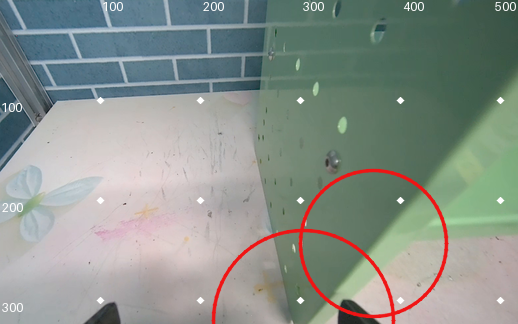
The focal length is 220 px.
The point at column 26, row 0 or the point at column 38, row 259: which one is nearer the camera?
The point at column 38, row 259.
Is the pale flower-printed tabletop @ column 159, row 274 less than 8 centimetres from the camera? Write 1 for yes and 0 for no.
0
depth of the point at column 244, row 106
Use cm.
38.3 centimetres.
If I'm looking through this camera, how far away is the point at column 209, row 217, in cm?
21.7 centimetres.
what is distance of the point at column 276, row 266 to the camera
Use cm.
18.9 centimetres.
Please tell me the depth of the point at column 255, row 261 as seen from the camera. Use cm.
19.1 centimetres.
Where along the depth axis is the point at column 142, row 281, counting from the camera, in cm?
16.6 centimetres.
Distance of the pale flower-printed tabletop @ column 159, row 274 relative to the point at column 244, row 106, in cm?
27.9 centimetres.
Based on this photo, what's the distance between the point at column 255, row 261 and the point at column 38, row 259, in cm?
19.4 centimetres.
